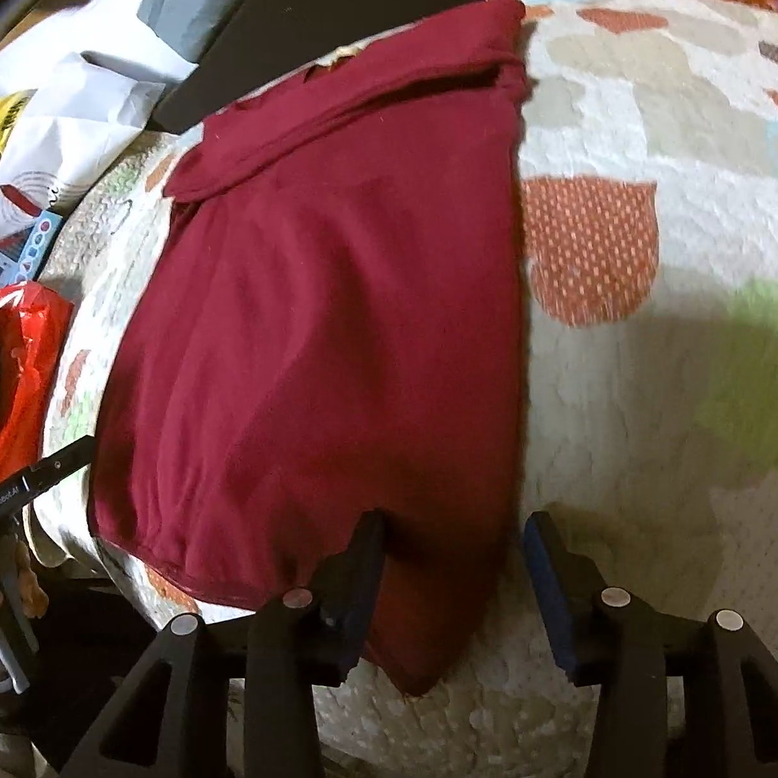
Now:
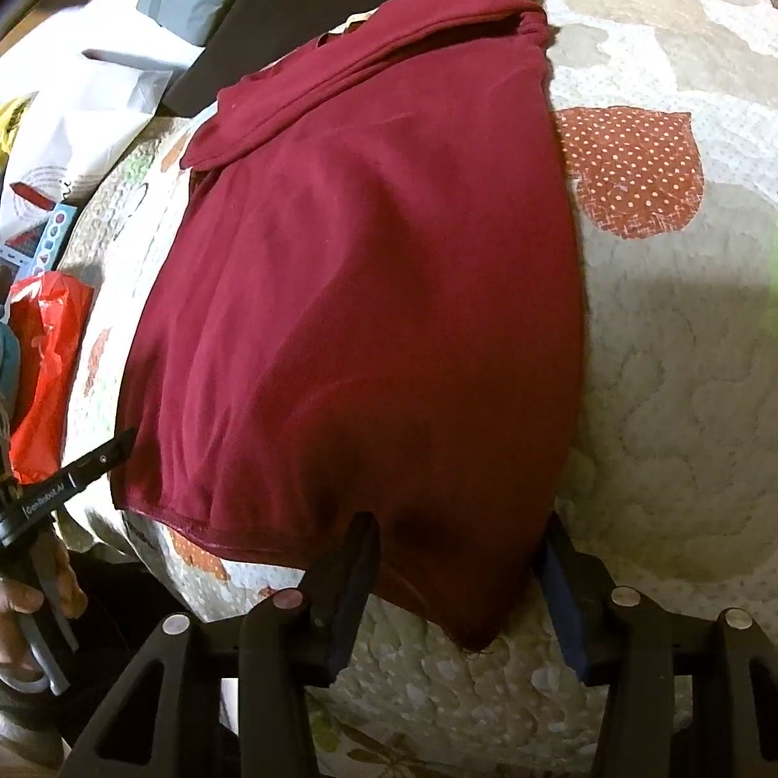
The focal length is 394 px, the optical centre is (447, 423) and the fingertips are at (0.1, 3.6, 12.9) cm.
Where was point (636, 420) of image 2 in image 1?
[563, 508]
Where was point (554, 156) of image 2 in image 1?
[512, 234]
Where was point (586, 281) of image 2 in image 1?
[528, 371]
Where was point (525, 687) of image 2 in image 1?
[464, 725]
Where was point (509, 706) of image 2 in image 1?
[451, 740]
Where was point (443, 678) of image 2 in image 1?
[392, 714]
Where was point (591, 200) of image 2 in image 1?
[544, 284]
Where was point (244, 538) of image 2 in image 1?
[217, 588]
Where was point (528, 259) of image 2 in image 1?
[475, 347]
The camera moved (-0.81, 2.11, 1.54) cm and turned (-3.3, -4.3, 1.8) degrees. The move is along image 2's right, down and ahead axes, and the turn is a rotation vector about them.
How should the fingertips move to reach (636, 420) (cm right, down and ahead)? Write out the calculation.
In image 1: (563, 508)
Lens distortion: large, but it has little effect on this depth
Corrected for the turn = (563, 508) rotated by (3.3, 4.3, -1.8) degrees = (597, 482)
Shift in y = 482 − 420 = 62 px
Pixels from centre = 482 − 423 = 59 px
Depth = (focal length × move down − pixels from centre × move ahead) / shift = (394 × 2.11 − 59 × 1.54) / 62 = (831.34 − 90.86) / 62 = 740.48 / 62 = 11.9 cm
Right of the camera ≈ 6.2 cm
Down from the camera ≈ -0.1 cm
From the fingertips = (right, down, depth) − fingertips = (6.2, -0.1, 11.9) − (0.1, 3.6, 12.9) = (6.1, -3.7, -1.0) cm
Between the fingers? no
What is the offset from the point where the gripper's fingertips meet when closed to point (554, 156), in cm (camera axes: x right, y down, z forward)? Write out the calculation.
In image 1: (512, 234)
Lens distortion: too large to triangulate
Depth by eye ≈ 13.4 cm
Right of the camera ≈ 4.5 cm
Down from the camera ≈ -11.3 cm
From the fingertips = (right, down, depth) − fingertips = (4.5, -11.3, 13.4) − (0.1, 3.6, 12.9) = (4.4, -14.9, 0.5) cm
Between the fingers? no
